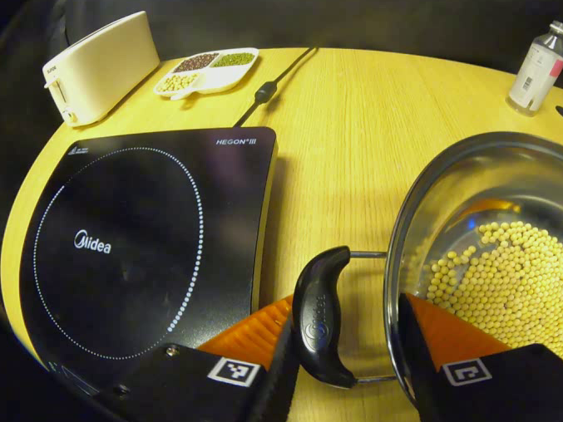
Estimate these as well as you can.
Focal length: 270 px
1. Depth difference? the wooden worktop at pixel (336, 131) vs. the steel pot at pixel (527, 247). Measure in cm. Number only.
10.8
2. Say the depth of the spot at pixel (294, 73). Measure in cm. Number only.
33.6
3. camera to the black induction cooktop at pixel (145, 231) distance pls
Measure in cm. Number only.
16.8
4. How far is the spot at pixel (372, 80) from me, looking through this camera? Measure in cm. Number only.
31.1
